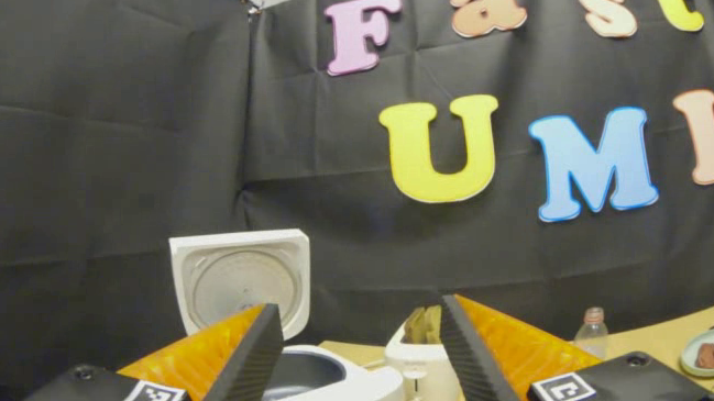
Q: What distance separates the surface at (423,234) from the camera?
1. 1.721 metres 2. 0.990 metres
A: 2. 0.990 metres
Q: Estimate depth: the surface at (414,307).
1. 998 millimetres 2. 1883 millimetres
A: 1. 998 millimetres
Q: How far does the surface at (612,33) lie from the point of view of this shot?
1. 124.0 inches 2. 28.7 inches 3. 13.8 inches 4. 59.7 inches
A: 2. 28.7 inches
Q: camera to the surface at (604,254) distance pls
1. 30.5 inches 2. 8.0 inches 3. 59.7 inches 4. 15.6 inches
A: 1. 30.5 inches
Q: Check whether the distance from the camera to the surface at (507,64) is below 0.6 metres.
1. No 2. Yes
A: 1. No
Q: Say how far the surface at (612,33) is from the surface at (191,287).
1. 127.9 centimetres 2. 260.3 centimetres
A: 1. 127.9 centimetres
